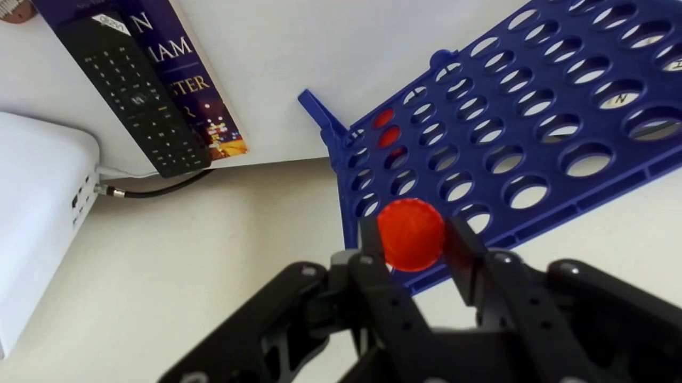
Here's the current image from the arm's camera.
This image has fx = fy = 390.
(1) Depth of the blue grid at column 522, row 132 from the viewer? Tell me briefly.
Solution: The blue grid at column 522, row 132 sits about 25.0 cm away.
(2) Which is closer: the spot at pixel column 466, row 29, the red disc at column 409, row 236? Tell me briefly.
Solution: The red disc at column 409, row 236 is nearer the lens.
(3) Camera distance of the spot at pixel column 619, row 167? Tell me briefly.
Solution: Depth: 19.8 cm.
